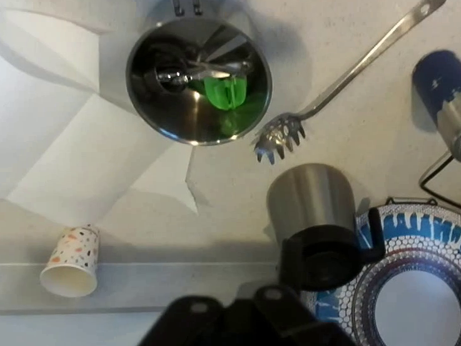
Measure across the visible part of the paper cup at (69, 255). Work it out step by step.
Real size ≈ 10.9 cm
Endpoints: (67, 297), (71, 228)
Size in pixels = √((71 − 67)² + (297 − 228)²) = 69 px
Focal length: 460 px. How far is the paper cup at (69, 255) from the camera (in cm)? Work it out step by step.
Distance = focal length × real size / size in pixels = 460 × 10.9 / 69 = 72.7 cm
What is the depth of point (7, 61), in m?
0.465
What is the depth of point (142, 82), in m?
0.437
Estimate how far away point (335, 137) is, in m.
0.621
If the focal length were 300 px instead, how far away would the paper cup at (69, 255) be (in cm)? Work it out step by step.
Distance = focal length × real size / size in pixels = 300 × 10.9 / 69 = 47.4 cm
